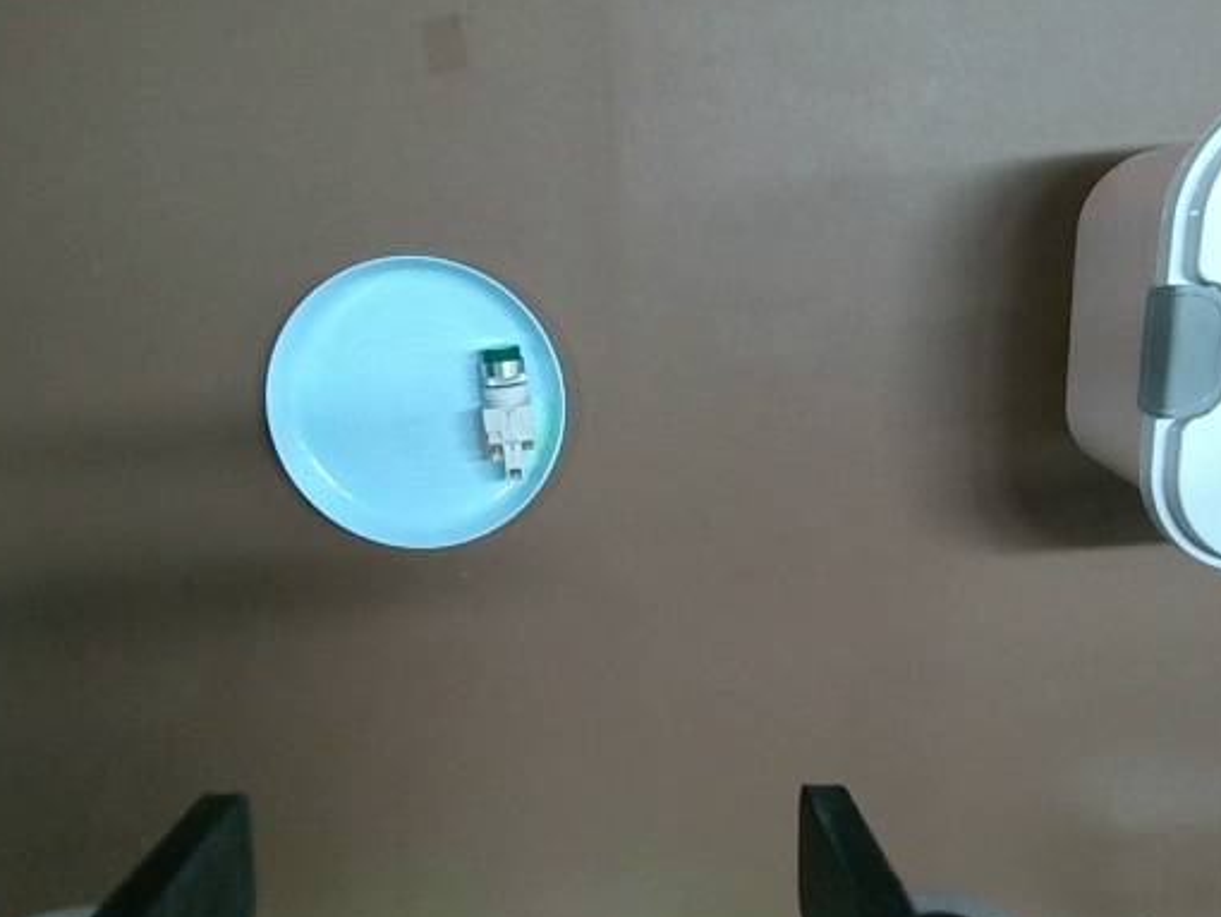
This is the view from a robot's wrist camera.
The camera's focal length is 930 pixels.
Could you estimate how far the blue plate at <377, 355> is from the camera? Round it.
about 58 cm
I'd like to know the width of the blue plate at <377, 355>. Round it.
about 18 cm
